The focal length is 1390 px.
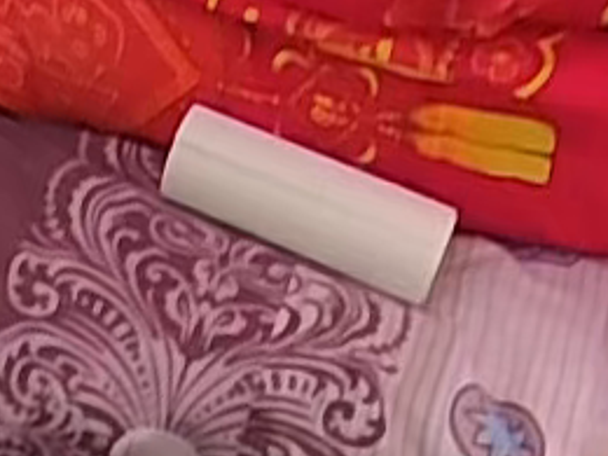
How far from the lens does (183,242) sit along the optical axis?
25.23 inches

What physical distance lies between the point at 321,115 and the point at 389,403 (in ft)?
0.49

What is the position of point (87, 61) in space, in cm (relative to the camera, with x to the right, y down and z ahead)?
(-10.7, -8.2, 68.1)

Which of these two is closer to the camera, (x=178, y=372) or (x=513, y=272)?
(x=178, y=372)

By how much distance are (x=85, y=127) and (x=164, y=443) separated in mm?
190

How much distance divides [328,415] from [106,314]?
106 mm

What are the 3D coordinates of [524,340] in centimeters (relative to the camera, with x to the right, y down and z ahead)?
(9.9, 5.0, 64.6)

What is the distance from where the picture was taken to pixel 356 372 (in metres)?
0.61

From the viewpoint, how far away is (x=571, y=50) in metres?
0.63

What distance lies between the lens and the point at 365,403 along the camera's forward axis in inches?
23.79

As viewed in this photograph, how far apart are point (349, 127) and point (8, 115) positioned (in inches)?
6.99

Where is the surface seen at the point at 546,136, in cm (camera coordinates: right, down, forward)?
(10.8, -4.1, 64.3)

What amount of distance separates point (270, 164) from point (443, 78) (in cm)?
8.8

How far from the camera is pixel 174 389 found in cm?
60.2

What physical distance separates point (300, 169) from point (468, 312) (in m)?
0.10

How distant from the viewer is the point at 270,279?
2.098 feet

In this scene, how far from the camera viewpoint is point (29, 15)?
680 millimetres

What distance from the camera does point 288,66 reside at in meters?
0.66

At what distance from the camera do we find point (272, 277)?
641 mm

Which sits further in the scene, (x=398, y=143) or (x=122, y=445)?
(x=398, y=143)
